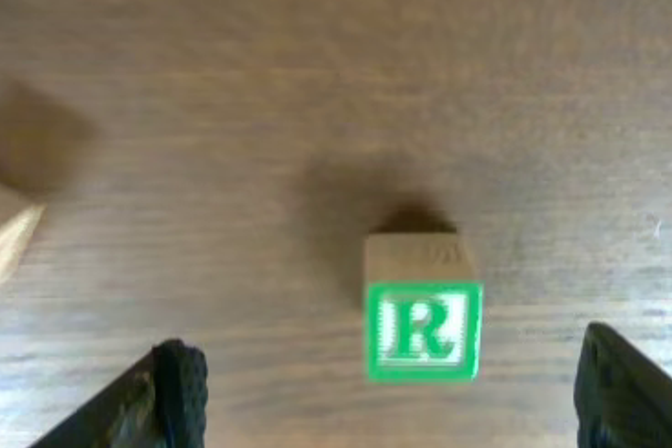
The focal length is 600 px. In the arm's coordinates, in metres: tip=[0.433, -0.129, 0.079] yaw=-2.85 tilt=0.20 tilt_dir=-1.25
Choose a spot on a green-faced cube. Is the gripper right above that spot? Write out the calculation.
Green-faced cube: at (424, 289)
Where the gripper would land: (368, 198)
Offset right in the picture ≈ 0.015 m
Offset up in the picture ≈ -0.015 m
Picture right, in the arm's axes = (cos(yaw), sin(yaw)) = (cos(-2.85), sin(-2.85)) = (-0.958, -0.287)
Picture up, in the arm's axes = (-sin(yaw), cos(yaw)) = (0.287, -0.958)
Move = offset right * picture right + offset up * picture up = 0.015 * (-0.958, -0.287) + (-0.015) * (0.287, -0.958) = (-0.019, 0.010) m
Target = tip + move = (0.433, -0.129) + (-0.019, 0.010) = (0.414, -0.119) m
Length of the move = sqrt((-0.019)^2 + 0.010^2) = 0.021 m
Lined up (within 0.02 m)? 0.021 >= 0.02, so no
